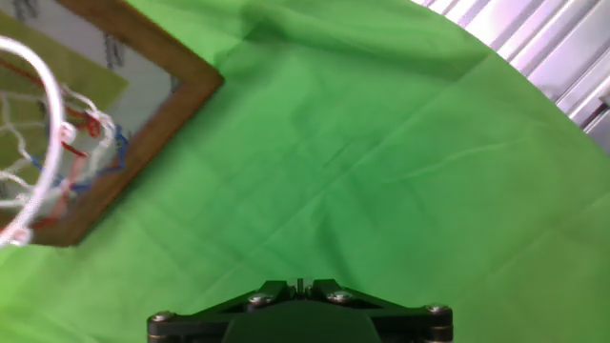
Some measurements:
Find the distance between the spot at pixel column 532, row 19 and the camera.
Around 408 millimeters.

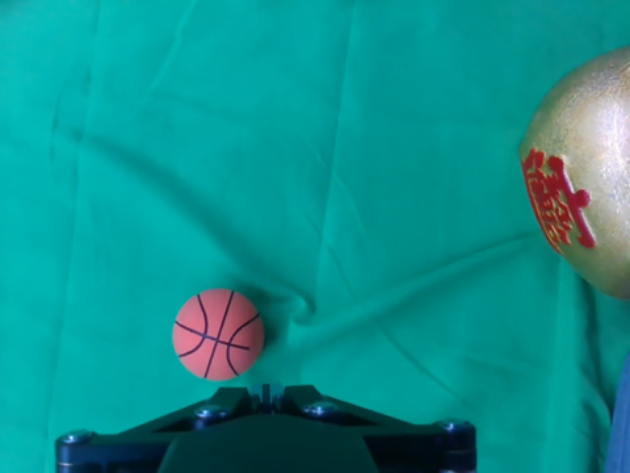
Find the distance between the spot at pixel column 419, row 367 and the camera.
Around 423 millimeters.

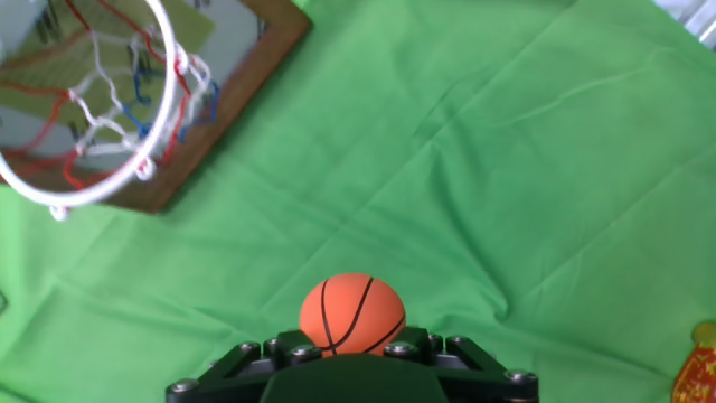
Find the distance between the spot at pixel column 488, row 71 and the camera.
Around 468 millimeters.

